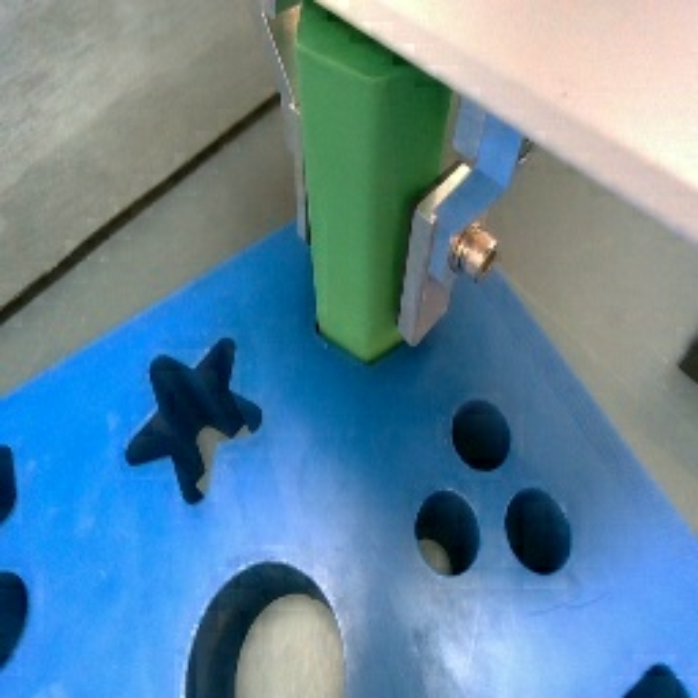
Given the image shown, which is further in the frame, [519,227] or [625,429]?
[519,227]

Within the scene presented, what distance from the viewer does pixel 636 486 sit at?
0.421 feet

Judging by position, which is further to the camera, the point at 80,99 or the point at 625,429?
the point at 80,99

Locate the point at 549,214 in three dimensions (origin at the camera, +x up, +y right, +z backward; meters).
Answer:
(0.058, 0.117, -0.238)

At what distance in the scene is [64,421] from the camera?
0.147m

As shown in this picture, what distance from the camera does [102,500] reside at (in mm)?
135

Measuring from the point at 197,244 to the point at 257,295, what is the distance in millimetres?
97

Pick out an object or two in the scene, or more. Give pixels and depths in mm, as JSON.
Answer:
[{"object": "blue board", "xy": [342, 478], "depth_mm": 134}]

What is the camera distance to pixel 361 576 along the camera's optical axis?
0.123 m

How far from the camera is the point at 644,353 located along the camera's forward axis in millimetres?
201

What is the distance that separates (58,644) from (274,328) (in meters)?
0.096

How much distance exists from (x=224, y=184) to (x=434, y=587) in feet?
0.693

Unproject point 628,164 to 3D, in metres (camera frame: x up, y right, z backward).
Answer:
(0.020, 0.042, -0.062)

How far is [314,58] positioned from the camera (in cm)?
9.6

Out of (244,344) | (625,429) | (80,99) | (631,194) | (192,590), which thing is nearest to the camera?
(631,194)

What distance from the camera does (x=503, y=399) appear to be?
14.2 cm

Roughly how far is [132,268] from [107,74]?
8.1cm

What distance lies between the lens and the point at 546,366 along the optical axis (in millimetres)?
146
